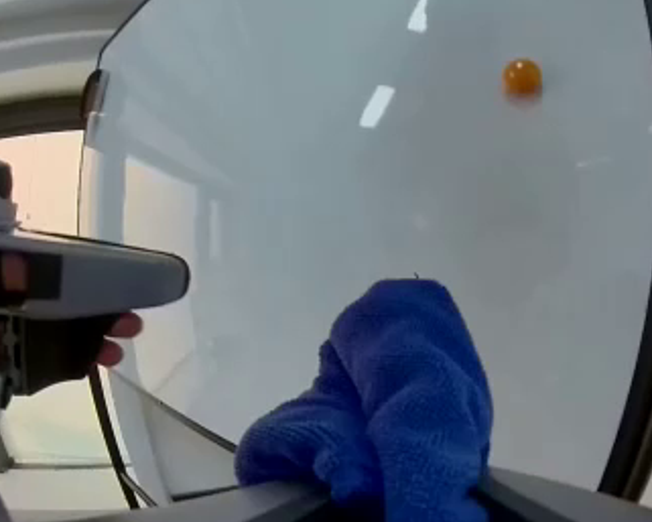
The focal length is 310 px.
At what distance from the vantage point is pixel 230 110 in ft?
1.307

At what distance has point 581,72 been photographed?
6.82 inches

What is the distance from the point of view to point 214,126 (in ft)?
1.371

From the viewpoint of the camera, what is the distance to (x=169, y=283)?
0.168 metres

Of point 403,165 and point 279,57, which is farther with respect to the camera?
point 279,57

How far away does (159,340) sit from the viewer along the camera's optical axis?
1.755ft

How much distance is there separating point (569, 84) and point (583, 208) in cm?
10.2

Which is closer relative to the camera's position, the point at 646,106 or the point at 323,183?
the point at 646,106

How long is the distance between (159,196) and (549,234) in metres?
0.547

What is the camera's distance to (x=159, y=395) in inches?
22.34

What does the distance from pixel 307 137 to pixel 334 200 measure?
0.254ft

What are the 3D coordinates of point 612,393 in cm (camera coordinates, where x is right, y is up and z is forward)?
(22.2, -10.1, 15.9)

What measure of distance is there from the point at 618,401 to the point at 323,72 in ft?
1.370

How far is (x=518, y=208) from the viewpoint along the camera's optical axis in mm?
206

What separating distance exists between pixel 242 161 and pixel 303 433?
1.162ft

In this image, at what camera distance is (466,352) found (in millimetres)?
92

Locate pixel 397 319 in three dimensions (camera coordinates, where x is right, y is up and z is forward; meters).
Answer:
(0.023, -0.020, 0.100)

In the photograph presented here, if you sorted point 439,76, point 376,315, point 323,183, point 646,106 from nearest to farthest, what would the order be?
point 376,315, point 646,106, point 439,76, point 323,183

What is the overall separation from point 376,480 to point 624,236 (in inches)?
9.36

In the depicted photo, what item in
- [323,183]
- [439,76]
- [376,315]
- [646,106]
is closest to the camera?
[376,315]

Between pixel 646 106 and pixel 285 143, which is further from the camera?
pixel 285 143

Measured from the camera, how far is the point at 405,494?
6.1 cm

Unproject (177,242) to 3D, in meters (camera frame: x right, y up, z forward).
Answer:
(-0.224, 0.031, 0.472)
